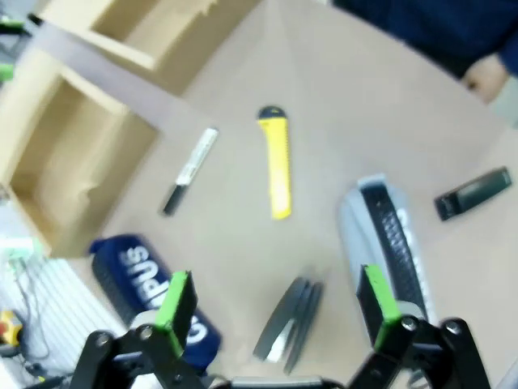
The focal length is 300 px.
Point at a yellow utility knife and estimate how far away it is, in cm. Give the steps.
Position in the image: (272, 117)
Opposite edges: (270, 106), (287, 216)
Apparent size = sqrt((287 - 270)^2 + (216 - 106)^2) = 111 px
Actual size ≈ 14.3 cm
Depth = focal length * actual size / apparent size = 300 * 14.3 / 111 = 38.6 cm
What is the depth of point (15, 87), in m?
0.410
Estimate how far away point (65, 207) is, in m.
0.428
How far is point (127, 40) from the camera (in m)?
0.448
